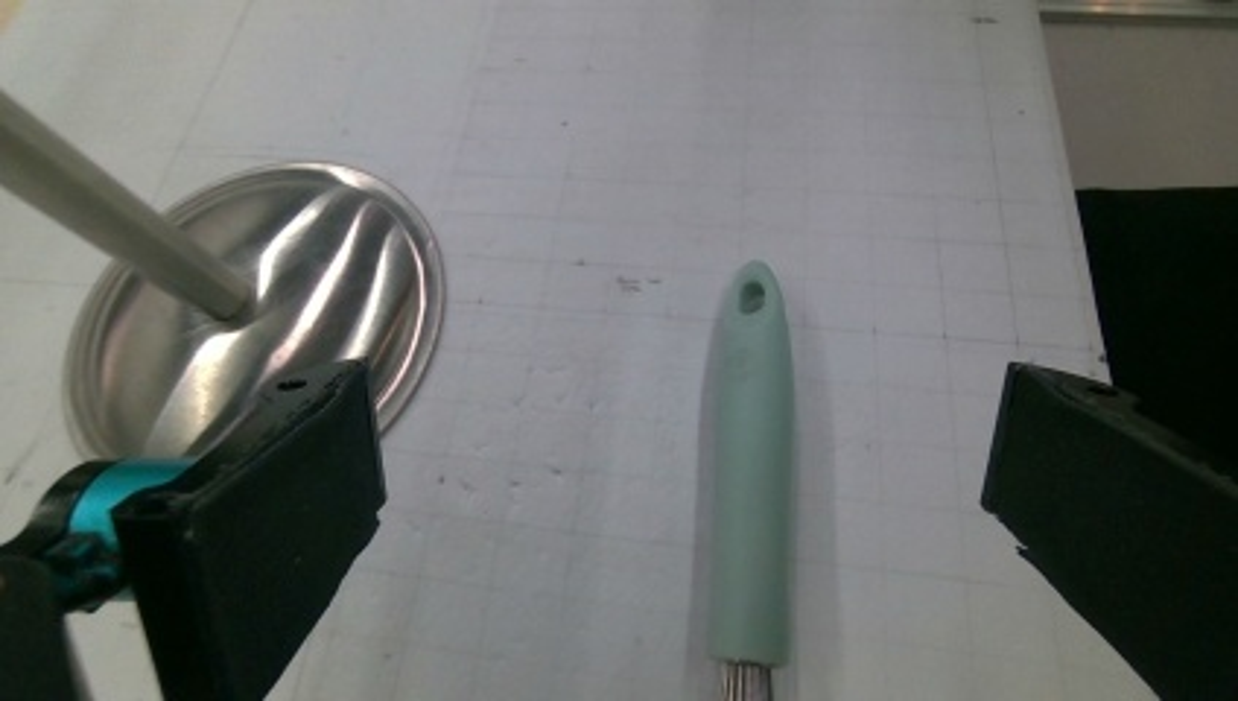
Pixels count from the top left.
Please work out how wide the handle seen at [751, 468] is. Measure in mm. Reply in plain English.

The handle seen at [751, 468] has a width of 22 millimetres.

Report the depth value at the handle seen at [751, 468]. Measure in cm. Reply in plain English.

Seen from the camera, the handle seen at [751, 468] lies at a depth of 18.4 centimetres.

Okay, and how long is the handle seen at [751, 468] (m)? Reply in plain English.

The true length of the handle seen at [751, 468], not its pixel size, is 0.123 metres.

